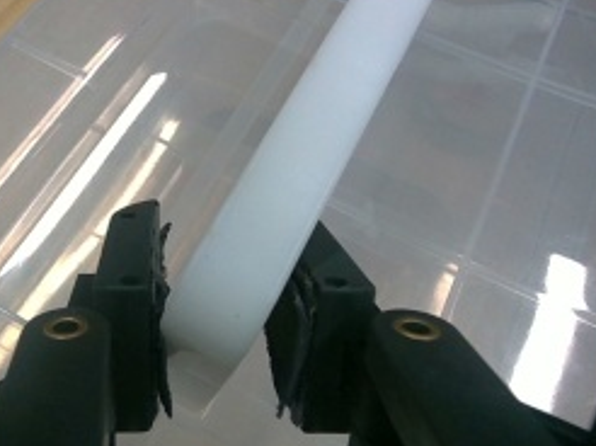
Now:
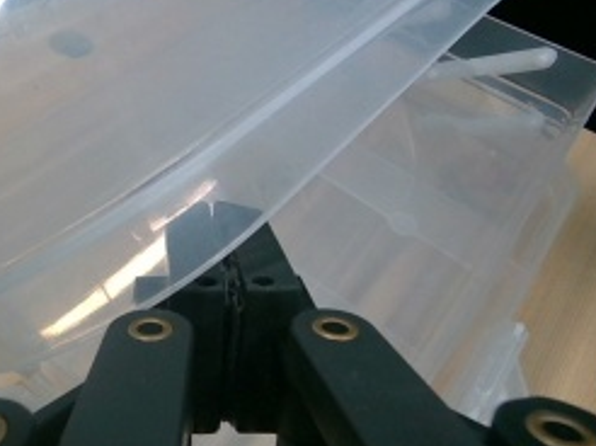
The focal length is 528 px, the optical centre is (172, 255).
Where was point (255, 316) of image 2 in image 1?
on the gripper
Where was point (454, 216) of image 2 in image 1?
[430, 143]
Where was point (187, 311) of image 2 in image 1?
on the gripper
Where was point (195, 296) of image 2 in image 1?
on the gripper
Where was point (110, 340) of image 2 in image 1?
on the gripper
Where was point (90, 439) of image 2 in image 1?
on the gripper
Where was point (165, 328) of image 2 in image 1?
on the gripper
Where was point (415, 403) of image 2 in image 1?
on the gripper
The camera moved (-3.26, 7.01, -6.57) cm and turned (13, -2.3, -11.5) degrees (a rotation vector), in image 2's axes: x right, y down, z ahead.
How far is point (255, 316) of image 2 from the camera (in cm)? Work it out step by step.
Same point in image 1: it moves with the camera, so can't triangulate
Estimated depth ~ 8.7 cm
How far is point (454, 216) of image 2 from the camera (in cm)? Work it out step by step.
Same point in image 1: (430, 143)
Lens distortion: small
With the camera's turn undone = (430, 143) rotated by (-13, 2.3, 11.5) degrees = (459, 319)
Parallax in y = 319 - 216 = 103 px
Pixels from centre = 319 - 255 = 64 px
Depth = (focal length * move down - pixels from centre * move ahead) / parallax = (528 * 7.01 - 64 * (-6.57)) / 103 = (3701.28 - (-420.48)) / 103 = 4121.76 / 103 = 40.0 cm
